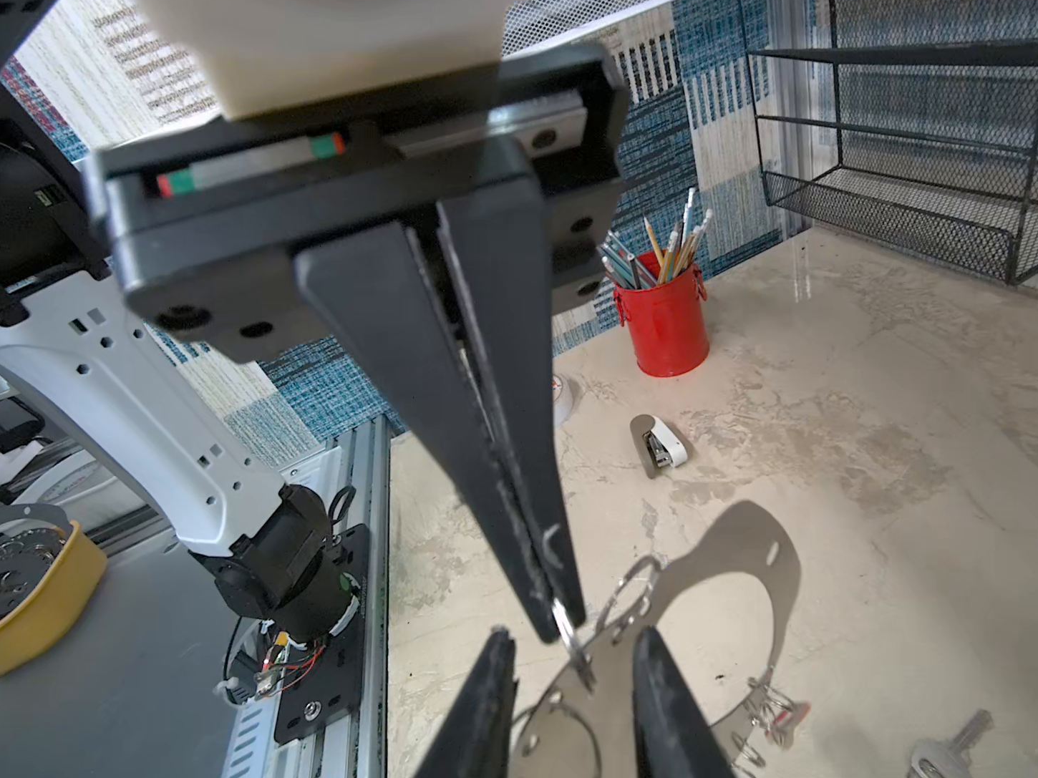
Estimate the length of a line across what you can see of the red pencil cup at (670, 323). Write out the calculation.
Actual size ≈ 8.5 cm
Edges: (630, 336), (701, 314)
Size in the image = sqrt((701 - 630)^2 + (336 - 314)^2) = 74 px
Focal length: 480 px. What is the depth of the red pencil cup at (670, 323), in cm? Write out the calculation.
Distance = focal length * actual size / size in the image = 480 * 8.5 / 74 = 55.1 cm
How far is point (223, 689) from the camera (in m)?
0.45
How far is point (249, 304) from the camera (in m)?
0.10
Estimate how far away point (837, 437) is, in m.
0.44
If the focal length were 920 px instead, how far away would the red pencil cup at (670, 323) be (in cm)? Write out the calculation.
Distance = focal length * actual size / size in the image = 920 * 8.5 / 74 = 105.7 cm
